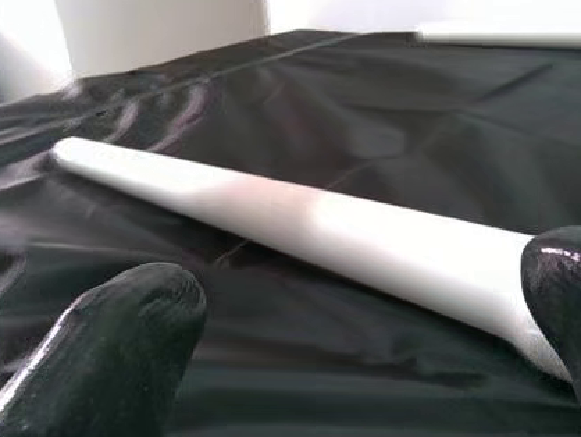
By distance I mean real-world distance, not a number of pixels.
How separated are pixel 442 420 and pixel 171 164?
0.572ft

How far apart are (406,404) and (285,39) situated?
0.744 meters

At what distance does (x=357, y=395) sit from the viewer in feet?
0.473

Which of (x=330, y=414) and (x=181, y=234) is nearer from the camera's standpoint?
(x=330, y=414)

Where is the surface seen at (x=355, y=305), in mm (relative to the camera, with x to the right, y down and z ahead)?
(21, 28, 180)

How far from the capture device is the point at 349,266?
179 mm

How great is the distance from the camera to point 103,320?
0.077 metres

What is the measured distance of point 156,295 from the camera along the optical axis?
88 millimetres

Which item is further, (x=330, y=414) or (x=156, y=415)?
(x=330, y=414)

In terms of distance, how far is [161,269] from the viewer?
9.7cm

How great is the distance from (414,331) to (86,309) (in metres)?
0.109

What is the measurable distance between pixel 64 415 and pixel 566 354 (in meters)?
0.073

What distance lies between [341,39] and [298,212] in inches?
24.55

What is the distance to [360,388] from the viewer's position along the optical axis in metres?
0.146

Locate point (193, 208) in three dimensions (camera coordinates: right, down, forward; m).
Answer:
(-0.040, -0.004, 0.240)

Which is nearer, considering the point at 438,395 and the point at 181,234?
the point at 438,395

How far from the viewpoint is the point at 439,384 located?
144 mm

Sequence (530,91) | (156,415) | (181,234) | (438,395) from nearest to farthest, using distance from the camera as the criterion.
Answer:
(156,415) < (438,395) < (181,234) < (530,91)

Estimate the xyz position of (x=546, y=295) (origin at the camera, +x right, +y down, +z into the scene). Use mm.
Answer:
(43, 13, 91)

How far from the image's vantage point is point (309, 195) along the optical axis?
0.196 meters

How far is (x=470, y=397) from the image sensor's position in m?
0.138

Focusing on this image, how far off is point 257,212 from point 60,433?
0.498 feet

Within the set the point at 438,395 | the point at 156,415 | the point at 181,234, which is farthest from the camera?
the point at 181,234
